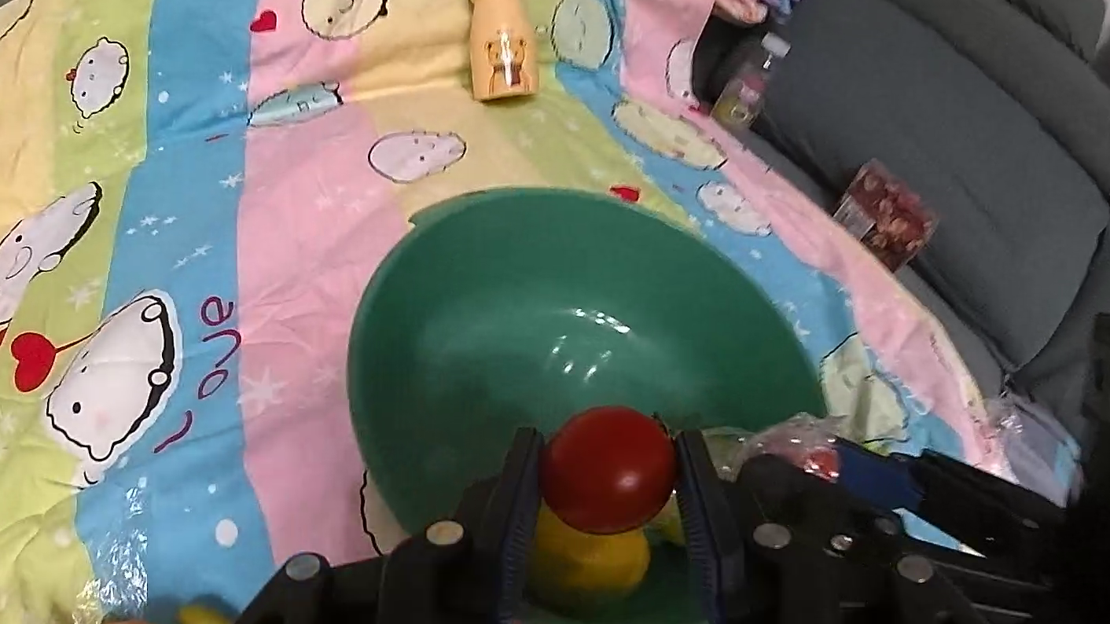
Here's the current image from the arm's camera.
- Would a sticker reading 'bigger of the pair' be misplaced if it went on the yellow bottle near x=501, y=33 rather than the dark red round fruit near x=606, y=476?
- No.
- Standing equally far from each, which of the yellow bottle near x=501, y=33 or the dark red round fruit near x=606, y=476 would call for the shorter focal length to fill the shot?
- The yellow bottle.
